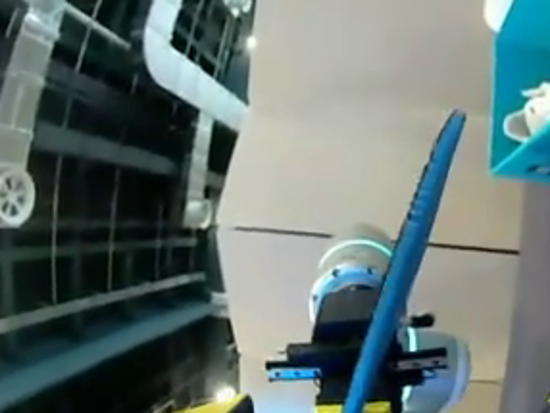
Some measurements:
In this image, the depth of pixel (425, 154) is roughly 1.74 metres.
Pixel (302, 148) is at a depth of 1.90 metres.
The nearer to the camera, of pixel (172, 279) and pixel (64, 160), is pixel (64, 160).
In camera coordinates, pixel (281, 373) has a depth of 0.29 metres.
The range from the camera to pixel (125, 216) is 6.27 metres.
